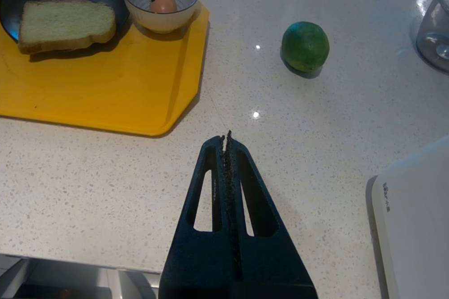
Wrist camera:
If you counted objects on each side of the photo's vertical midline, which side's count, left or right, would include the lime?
Right.
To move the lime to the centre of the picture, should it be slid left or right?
Left.
